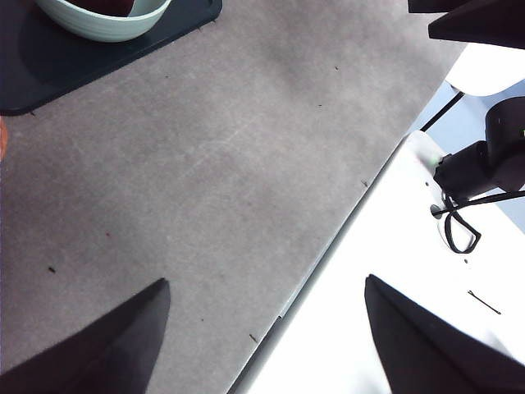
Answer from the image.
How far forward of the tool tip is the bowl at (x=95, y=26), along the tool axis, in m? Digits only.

0.207

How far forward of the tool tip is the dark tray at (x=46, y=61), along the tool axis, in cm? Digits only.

21.6

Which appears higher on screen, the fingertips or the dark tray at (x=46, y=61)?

the dark tray at (x=46, y=61)

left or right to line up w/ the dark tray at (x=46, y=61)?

left

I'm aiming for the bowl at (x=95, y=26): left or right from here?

left

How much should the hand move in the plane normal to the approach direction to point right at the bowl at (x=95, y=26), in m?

0.132 to the left, then 0.093 up

